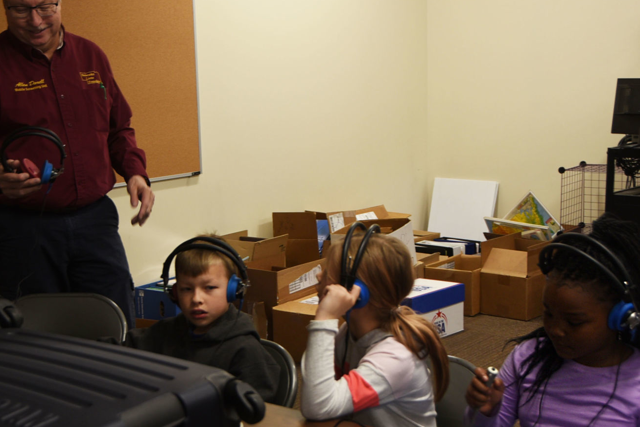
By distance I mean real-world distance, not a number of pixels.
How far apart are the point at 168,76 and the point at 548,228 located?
2.49 m

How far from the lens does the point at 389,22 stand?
16.8 feet

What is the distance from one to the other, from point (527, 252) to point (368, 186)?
142 centimetres

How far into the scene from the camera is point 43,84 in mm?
2130

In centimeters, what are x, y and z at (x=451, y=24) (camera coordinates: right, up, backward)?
(99, 143, -541)

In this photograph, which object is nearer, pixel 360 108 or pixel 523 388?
pixel 523 388

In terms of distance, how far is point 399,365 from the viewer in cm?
141

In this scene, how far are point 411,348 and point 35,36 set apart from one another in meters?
1.45

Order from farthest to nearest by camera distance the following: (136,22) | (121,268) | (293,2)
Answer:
(293,2) → (136,22) → (121,268)

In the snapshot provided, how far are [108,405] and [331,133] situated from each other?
4077 mm

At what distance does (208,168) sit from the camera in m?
3.87

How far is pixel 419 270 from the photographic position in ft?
13.5

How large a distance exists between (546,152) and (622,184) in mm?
571

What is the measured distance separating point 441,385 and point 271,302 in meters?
2.05

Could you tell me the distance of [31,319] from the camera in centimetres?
197

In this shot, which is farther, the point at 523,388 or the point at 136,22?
the point at 136,22

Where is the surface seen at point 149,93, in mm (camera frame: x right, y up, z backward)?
(-847, 599, -3486)

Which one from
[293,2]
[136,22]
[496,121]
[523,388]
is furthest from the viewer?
[496,121]

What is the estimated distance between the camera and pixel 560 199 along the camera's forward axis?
16.7 ft

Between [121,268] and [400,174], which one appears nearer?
[121,268]

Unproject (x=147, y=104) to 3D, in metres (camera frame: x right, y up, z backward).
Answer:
(-0.86, 0.54, -3.48)

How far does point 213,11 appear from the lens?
3.83 metres

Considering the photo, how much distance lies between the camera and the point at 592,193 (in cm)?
498
